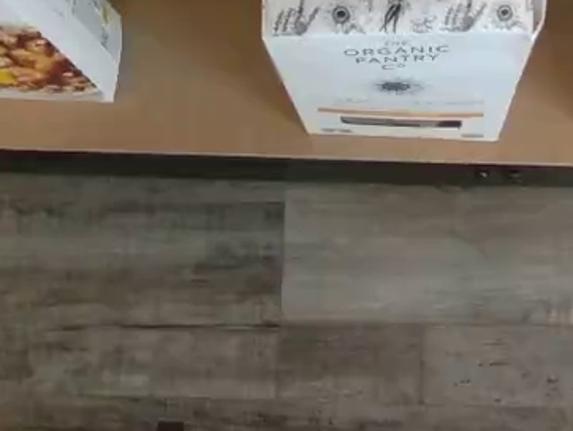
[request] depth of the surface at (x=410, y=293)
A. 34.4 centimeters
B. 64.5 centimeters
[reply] B. 64.5 centimeters
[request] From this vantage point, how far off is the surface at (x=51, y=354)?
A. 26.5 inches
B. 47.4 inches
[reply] A. 26.5 inches
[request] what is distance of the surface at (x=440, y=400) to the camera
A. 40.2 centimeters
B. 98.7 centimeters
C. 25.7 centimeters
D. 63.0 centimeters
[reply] D. 63.0 centimeters
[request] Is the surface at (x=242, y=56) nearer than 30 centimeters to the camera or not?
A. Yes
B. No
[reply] B. No
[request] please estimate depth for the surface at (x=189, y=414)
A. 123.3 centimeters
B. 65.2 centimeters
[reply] B. 65.2 centimeters
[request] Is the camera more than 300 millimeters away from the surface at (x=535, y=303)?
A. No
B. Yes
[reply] B. Yes
